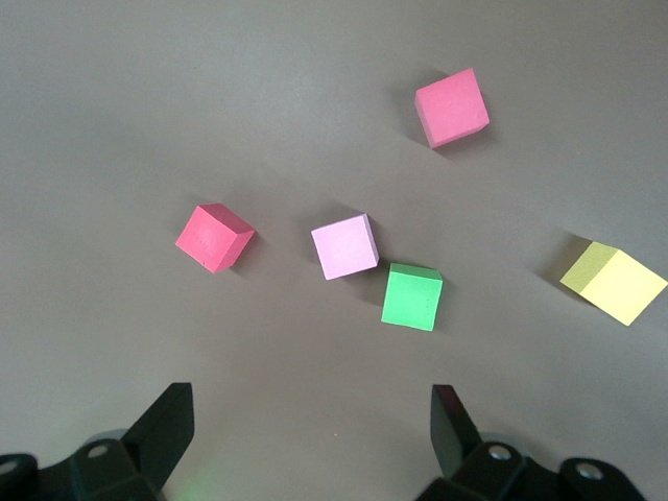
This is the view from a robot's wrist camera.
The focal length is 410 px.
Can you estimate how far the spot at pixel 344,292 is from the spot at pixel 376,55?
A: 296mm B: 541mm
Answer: A: 296mm
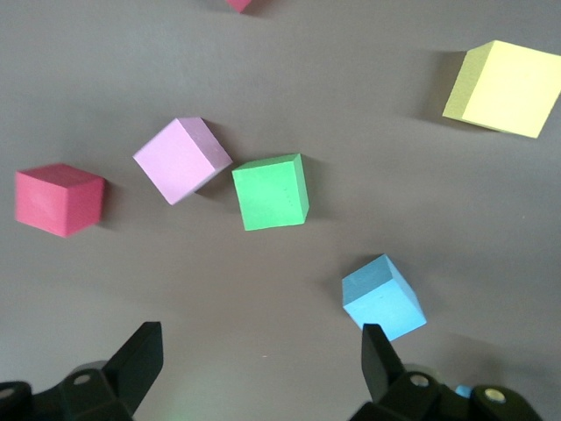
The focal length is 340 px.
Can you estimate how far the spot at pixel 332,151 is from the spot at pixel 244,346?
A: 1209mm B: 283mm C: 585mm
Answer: B: 283mm
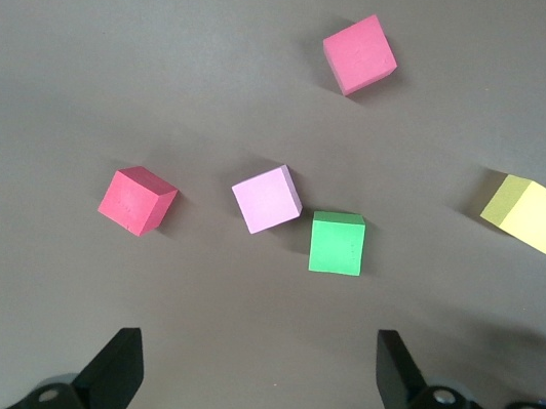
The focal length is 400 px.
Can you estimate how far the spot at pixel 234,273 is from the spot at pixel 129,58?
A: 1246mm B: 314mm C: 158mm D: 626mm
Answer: B: 314mm
